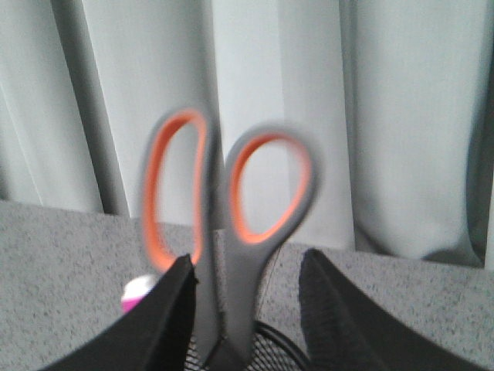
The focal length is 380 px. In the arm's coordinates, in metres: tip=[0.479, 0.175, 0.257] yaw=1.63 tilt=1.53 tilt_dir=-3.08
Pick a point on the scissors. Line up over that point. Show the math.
Scissors: pixel (224, 328)
Spot straight below the gripper: (252, 280)
Error right in the image: about -0.008 m
Error up in the image: about -0.019 m
Image right, in the arm's axes = (cos(yaw), sin(yaw)) = (cos(1.63), sin(1.63)) = (-0.059, 0.998)
Image up, in the arm's axes = (-sin(yaw), cos(yaw)) = (-0.998, -0.059)
Move = error right * image right + error up * image up = -0.008 * (-0.059, 0.998) + (-0.019) * (-0.998, -0.059) = (0.019, -0.007) m
Target = tip + move = (0.479, 0.175) + (0.019, -0.007) = (0.498, 0.168) m
Distance to move = sqrt(0.019^2 + (-0.007)^2) = 0.02025 m
Lined up to begin with (within 0.02 m)? 0.02025 >= 0.02, so no
